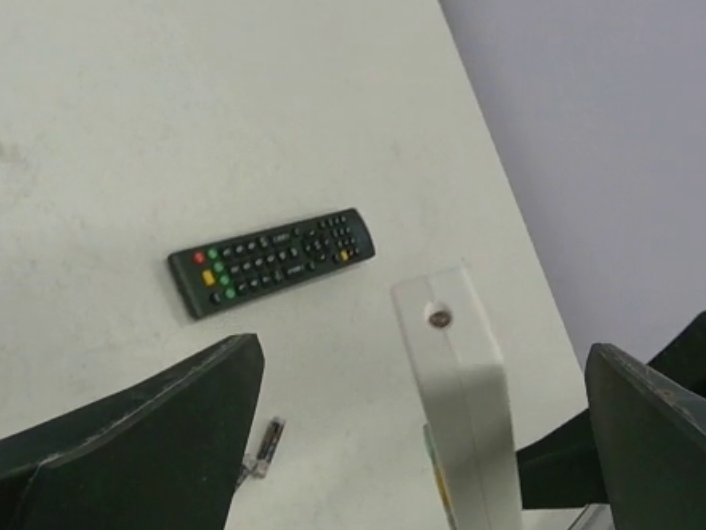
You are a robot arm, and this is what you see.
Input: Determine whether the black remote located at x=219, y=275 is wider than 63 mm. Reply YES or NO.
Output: NO.
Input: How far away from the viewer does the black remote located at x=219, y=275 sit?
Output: 425 mm.
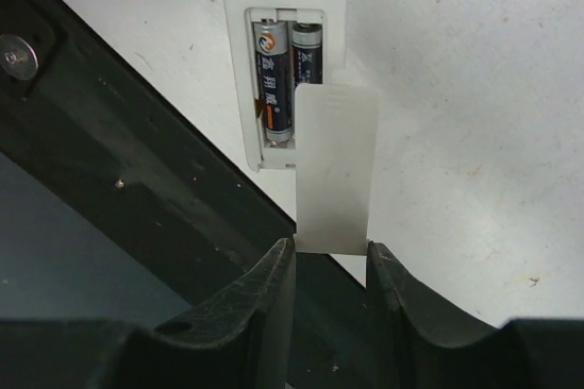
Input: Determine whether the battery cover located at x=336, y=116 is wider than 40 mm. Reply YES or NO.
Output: NO.
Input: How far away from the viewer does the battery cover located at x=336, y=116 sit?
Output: 124 mm.
